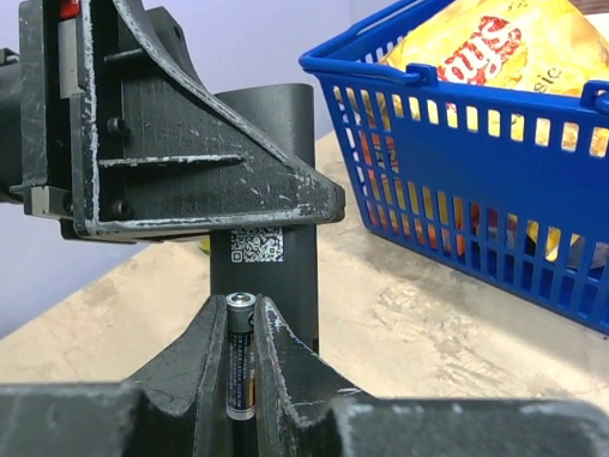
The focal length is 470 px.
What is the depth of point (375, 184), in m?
0.471
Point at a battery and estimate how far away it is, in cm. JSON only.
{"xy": [240, 406], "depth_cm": 13.8}
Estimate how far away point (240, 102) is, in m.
0.168
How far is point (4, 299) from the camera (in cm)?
58.2
